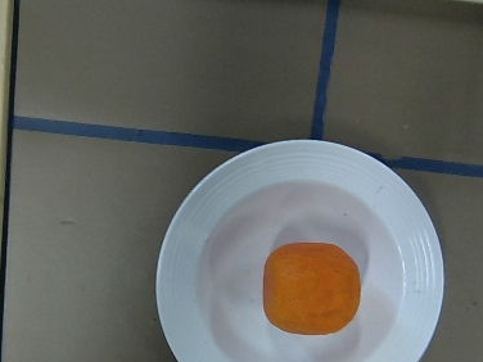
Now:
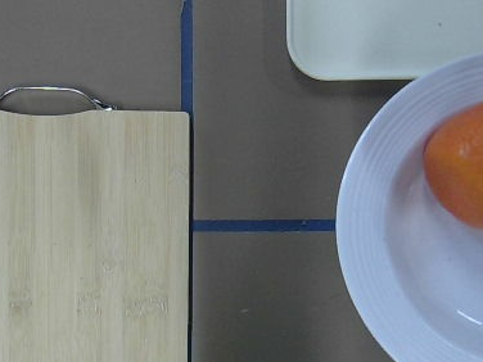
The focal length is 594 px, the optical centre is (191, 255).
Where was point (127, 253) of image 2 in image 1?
out of view
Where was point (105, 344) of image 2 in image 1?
out of view
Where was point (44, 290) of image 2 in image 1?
out of view
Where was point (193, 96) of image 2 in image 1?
out of view
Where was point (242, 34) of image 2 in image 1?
out of view
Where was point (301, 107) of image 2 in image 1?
out of view
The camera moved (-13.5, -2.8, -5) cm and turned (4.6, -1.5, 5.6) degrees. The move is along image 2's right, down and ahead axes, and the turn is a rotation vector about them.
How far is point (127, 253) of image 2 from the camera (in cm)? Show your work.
Same point in image 1: out of view, so can't triangulate
Depth ≈ 51.0 cm
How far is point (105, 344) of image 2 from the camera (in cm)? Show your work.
Same point in image 1: out of view, so can't triangulate
Depth ≈ 51.7 cm
